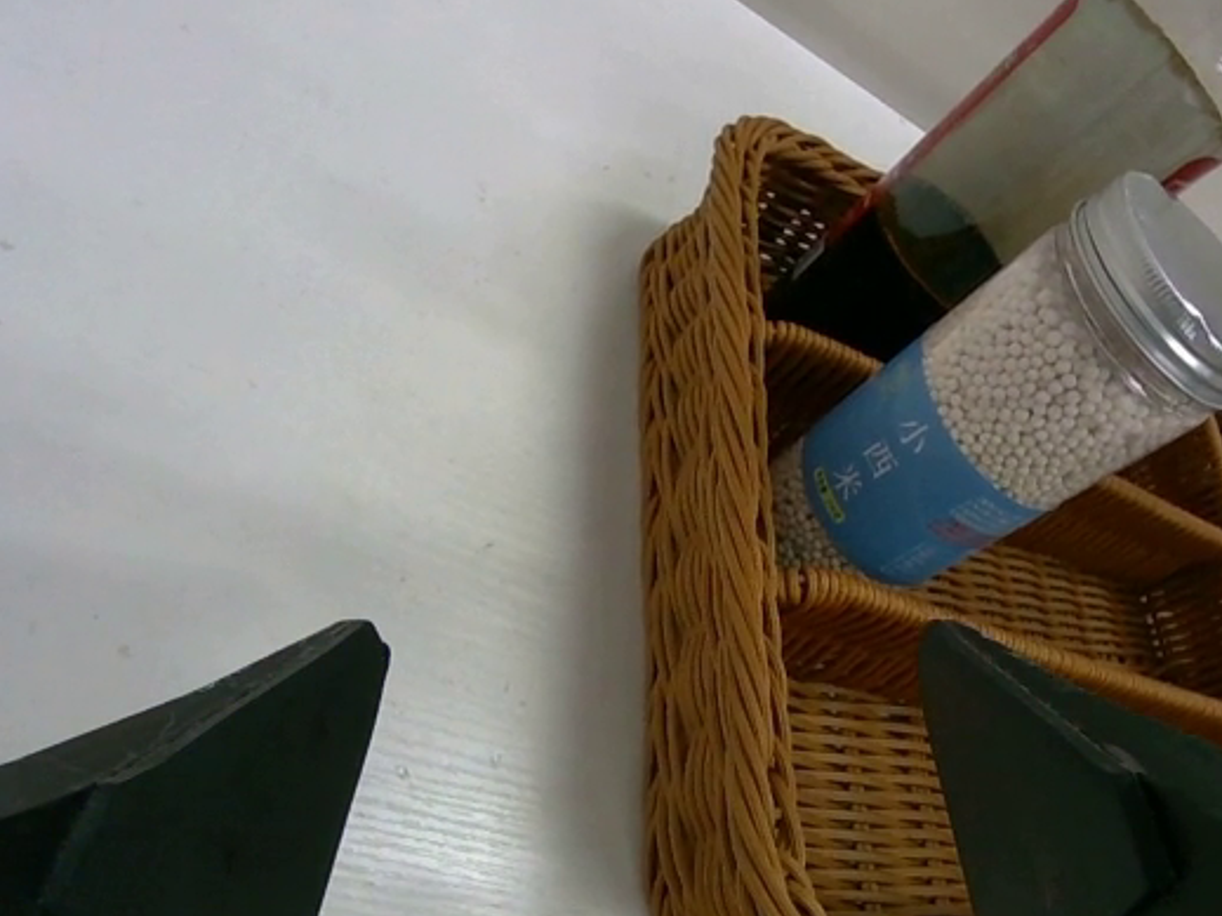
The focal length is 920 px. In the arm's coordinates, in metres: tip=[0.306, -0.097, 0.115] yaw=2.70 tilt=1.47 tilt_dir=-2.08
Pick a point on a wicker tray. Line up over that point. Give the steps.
Wicker tray: pixel (804, 886)
Where the gripper would land: (429, 801)
Error right in the picture ≈ 0.063 m
Error up in the picture ≈ -0.024 m
Picture right, in the arm's axes = (cos(yaw), sin(yaw)) = (cos(2.70), sin(2.70)) = (-0.904, 0.427)
Picture up, in the arm's axes = (-sin(yaw), cos(yaw)) = (-0.427, -0.904)
Move = error right × picture right + error up × picture up = 0.063 × (-0.904, 0.427) + (-0.024) × (-0.427, -0.904) = (-0.047, 0.049) m
Target = tip + move = (0.306, -0.097) + (-0.047, 0.049) = (0.259, -0.048) m
Length of the move = √((-0.047)² + 0.049²) = 0.068 m
Already lined up (within 0.02 m)? 0.068 ≥ 0.02, so no
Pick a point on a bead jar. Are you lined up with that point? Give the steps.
Bead jar: pixel (1124, 328)
Where the gripper would land: (429, 801)
Error right in the picture ≈ 0.089 m
Error up in the picture ≈ 0.078 m
Picture right, in the arm's axes = (cos(yaw), sin(yaw)) = (cos(2.70), sin(2.70)) = (-0.904, 0.427)
Picture up, in the arm's axes = (-sin(yaw), cos(yaw)) = (-0.427, -0.904)
Move = error right × picture right + error up × picture up = 0.089 × (-0.904, 0.427) + 0.078 × (-0.427, -0.904) = (-0.114, -0.033) m
Target = tip + move = (0.306, -0.097) + (-0.114, -0.033) = (0.192, -0.130) m
Length of the move = √((-0.114)² + (-0.033)²) = 0.119 m
Lined up (within 0.02 m)? 0.119 ≥ 0.02, so no
